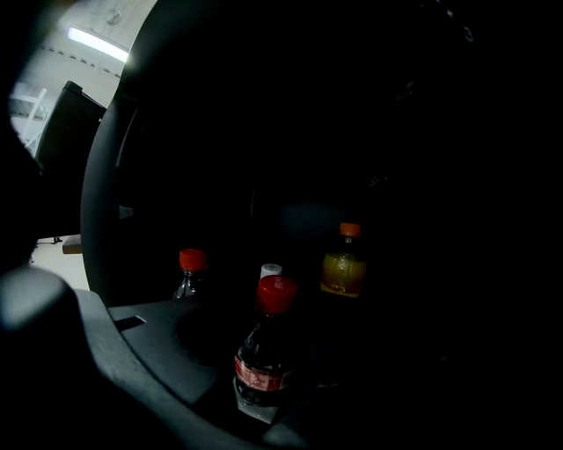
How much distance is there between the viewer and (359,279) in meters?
0.147

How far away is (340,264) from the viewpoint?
15.4 centimetres

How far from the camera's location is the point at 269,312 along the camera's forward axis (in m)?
0.085

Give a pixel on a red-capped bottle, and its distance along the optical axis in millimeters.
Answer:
[190, 276], 116 millimeters

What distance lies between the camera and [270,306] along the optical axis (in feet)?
0.253

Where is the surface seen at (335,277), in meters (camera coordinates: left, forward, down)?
(-0.068, 0.154, 0.069)

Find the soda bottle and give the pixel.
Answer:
(262, 346)

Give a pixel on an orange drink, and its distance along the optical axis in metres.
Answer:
(346, 268), 0.151 metres

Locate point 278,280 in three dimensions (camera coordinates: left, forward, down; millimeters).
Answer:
(2, 87, 40)

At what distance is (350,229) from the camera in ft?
0.517

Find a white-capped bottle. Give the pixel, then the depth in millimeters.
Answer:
[270, 271], 168 millimeters

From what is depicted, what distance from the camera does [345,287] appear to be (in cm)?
14.6

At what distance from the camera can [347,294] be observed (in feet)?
0.473

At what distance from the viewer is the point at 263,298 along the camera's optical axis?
0.075m
